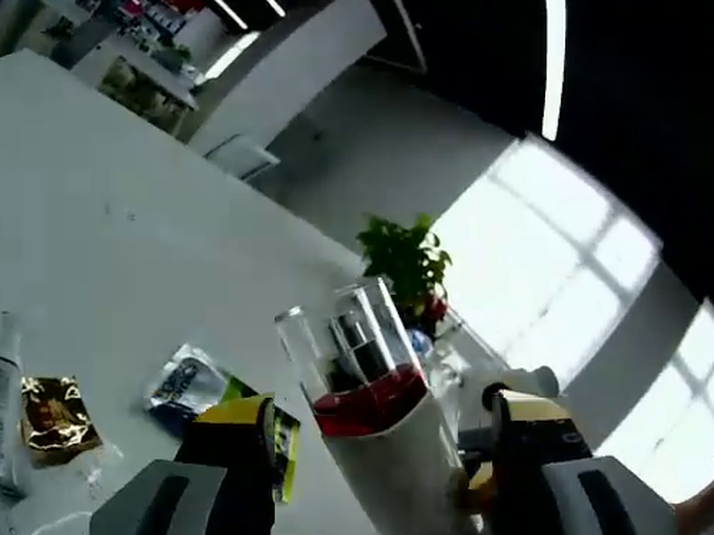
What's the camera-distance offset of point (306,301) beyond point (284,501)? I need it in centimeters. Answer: I'd say 45.3 centimeters.
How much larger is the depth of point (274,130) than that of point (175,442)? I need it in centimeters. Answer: Estimated 238.3 centimeters.
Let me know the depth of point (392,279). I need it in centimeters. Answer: Point (392,279) sits about 98.2 centimeters away.
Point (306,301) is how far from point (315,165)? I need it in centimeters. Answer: I get 255.5 centimeters.
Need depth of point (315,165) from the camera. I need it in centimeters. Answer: Around 293.7 centimeters.
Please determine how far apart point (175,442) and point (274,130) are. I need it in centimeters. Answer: Looks like 284.3 centimeters.
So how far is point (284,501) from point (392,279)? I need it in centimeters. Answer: About 81.7 centimeters.
